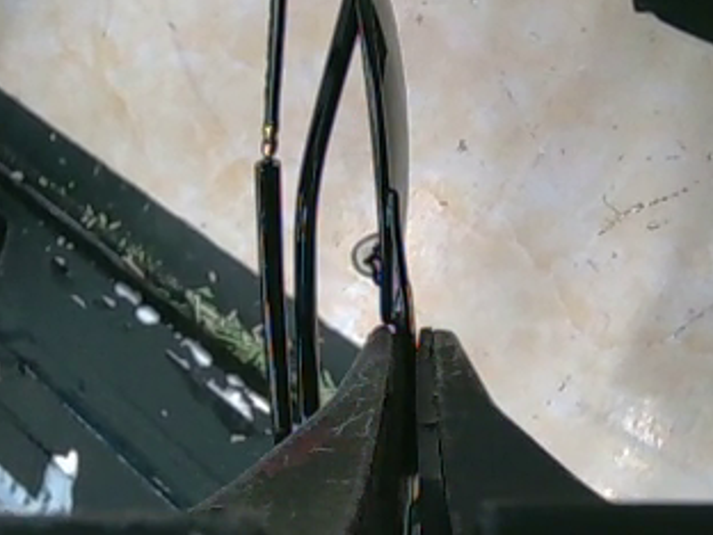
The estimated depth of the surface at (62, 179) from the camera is 44.6 cm.
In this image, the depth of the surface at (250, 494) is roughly 8.3 cm.
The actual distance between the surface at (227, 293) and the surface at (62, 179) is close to 11.4 cm.
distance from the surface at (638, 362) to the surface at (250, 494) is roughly 22.6 cm
